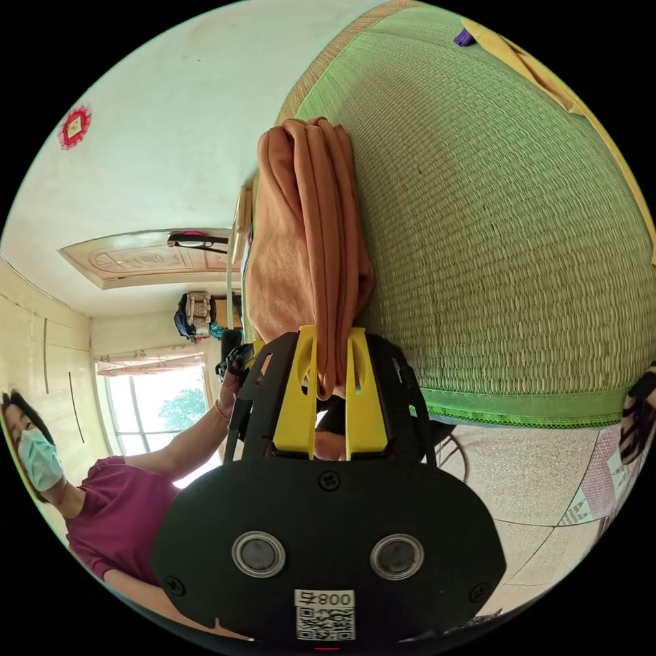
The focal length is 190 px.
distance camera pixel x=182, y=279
Around 193.1 cm
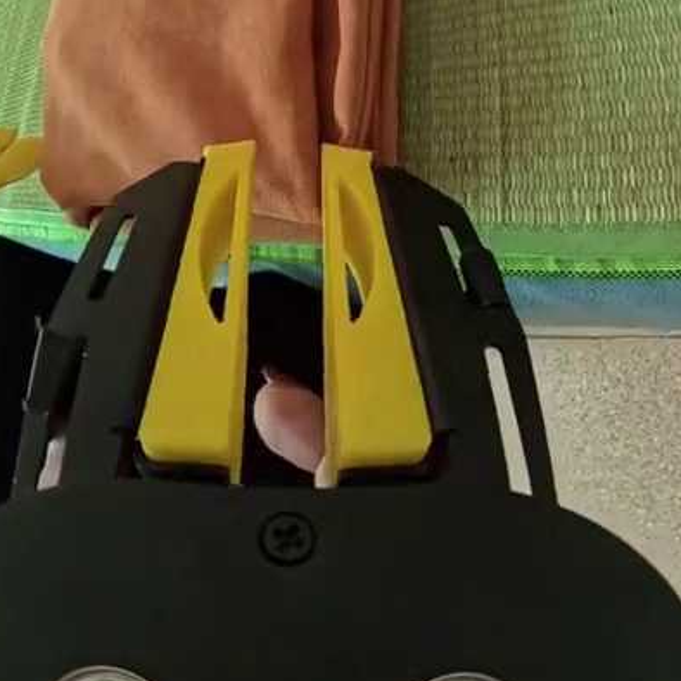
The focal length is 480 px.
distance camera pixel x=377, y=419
Around 7.4 cm
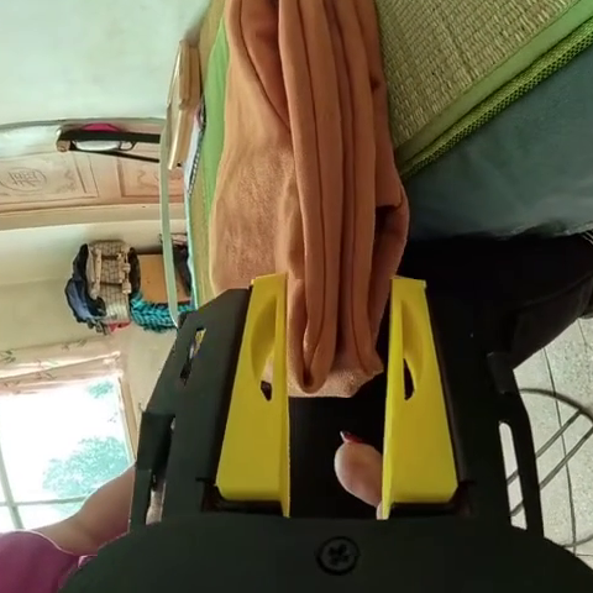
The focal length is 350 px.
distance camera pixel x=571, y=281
Around 36.9 cm
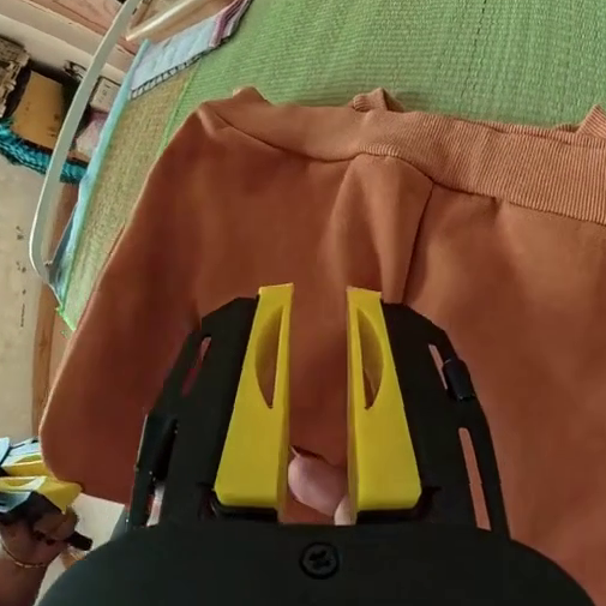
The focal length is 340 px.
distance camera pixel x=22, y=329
Around 255.4 cm
